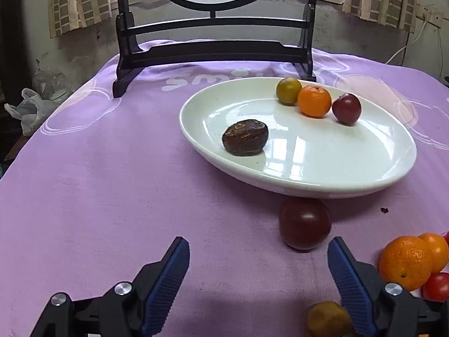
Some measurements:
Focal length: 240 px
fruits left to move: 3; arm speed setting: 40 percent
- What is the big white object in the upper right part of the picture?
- A plate
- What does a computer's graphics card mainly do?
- It produces the images that are shown on the screen.
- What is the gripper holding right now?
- Nothing
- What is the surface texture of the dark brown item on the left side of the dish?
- Wrinkled and shiny
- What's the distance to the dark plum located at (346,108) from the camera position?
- It's 0.281 m away.
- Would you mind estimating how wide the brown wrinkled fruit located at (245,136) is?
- Around 0.043 m, I'd say.
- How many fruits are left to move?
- 3 fruits
